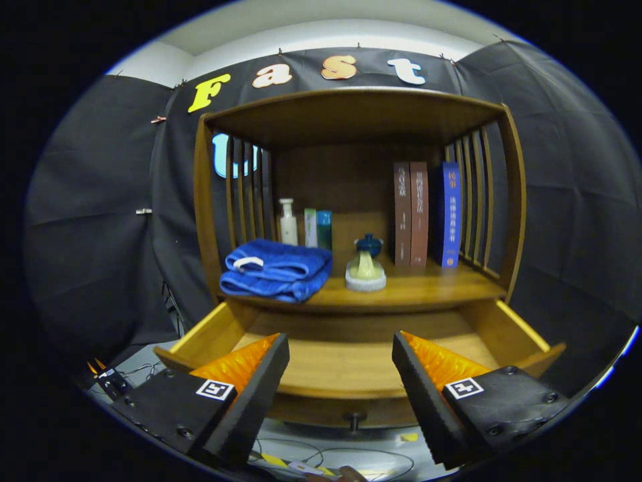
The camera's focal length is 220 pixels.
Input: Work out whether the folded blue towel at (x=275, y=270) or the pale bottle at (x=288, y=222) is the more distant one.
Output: the pale bottle
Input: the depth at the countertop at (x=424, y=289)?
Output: 342 millimeters
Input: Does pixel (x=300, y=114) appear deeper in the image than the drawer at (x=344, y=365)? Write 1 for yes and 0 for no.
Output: 1
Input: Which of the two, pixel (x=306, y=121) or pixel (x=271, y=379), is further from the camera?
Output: pixel (x=306, y=121)
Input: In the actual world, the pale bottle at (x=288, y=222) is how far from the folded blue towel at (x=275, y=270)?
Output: 221 millimeters
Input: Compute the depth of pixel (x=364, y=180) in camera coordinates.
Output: 617 millimeters
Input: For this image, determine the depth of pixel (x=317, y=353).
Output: 343 millimeters
